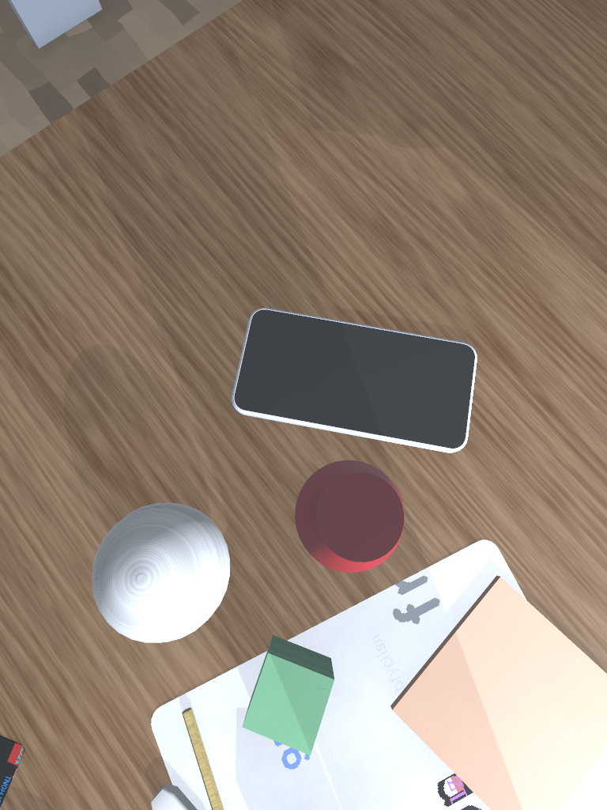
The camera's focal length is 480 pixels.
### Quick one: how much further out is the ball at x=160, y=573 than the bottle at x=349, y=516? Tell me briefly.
Something like 6.0cm.

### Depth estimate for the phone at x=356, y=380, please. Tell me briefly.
Somewhere near 30.6cm.

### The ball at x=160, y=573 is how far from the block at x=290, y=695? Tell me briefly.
Looks like 9.3cm.

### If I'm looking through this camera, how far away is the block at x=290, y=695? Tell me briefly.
Roughly 24.2cm.

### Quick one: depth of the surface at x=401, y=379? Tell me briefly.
I'd estimate 30.6cm.

